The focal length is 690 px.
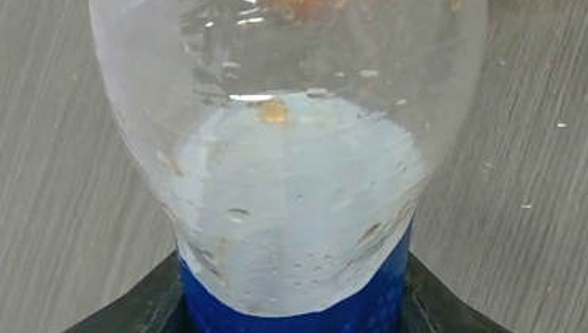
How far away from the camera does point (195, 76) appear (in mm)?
79

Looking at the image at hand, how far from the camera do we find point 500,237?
0.273 m

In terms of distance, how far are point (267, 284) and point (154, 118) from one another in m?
0.026

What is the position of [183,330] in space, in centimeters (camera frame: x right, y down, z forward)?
(-1.7, 2.5, 10.4)

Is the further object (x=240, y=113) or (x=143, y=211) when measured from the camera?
(x=143, y=211)

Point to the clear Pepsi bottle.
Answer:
(290,153)

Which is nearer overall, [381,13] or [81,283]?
[381,13]

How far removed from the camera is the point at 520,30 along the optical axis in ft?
0.926

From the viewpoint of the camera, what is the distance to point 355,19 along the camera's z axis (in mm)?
76

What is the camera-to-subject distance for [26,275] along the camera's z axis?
16.72 inches

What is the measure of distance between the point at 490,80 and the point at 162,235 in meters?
0.189

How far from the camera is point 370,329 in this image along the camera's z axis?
102 millimetres

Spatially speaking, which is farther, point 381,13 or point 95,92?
point 95,92

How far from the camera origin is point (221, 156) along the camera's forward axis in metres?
0.080

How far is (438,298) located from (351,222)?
30mm

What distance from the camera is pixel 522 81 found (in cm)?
27.8

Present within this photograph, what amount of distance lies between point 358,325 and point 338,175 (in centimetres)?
2.9

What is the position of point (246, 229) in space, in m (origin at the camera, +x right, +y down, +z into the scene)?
(-0.006, 0.008, 0.084)
